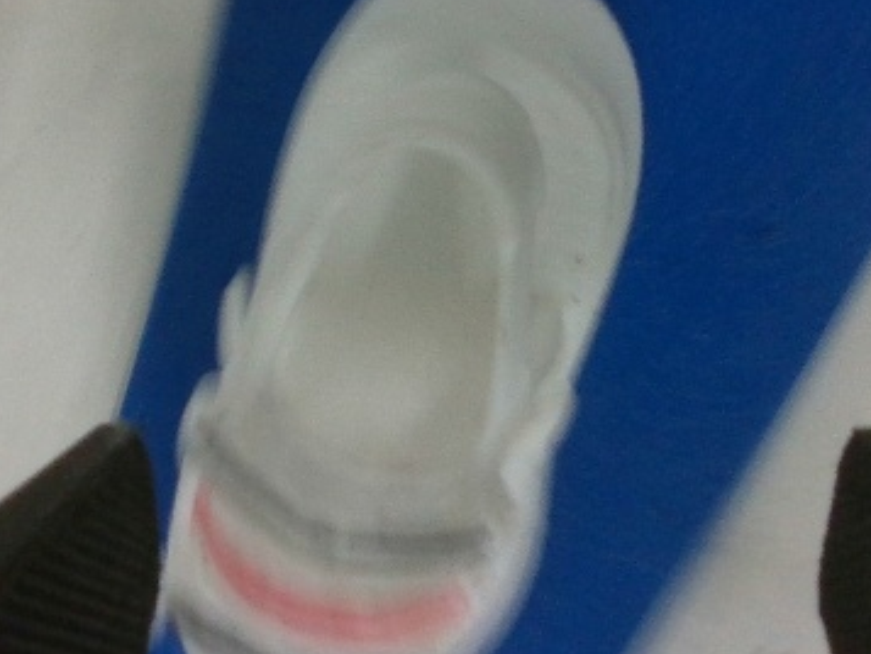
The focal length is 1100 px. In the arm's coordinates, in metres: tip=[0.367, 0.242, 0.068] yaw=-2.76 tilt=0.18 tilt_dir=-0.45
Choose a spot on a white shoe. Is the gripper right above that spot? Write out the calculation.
White shoe: at (376, 420)
Spot straight below the gripper: (502, 373)
Error right in the picture: about -0.020 m
Error up in the picture: about -0.008 m
Picture right, in the arm's axes = (cos(yaw), sin(yaw)) = (cos(-2.76), sin(-2.76)) = (-0.928, -0.372)
Picture up, in the arm's axes = (-sin(yaw), cos(yaw)) = (0.372, -0.928)
Move = error right * picture right + error up * picture up = -0.020 * (-0.928, -0.372) + (-0.008) * (0.372, -0.928) = (0.016, 0.015) m
New position = tip + move = (0.367, 0.242) + (0.016, 0.015) = (0.383, 0.257) m
Distance to move = sqrt(0.016^2 + 0.015^2) = 0.022 m
Lined up (within 0.02 m)? 0.022 >= 0.02, so no
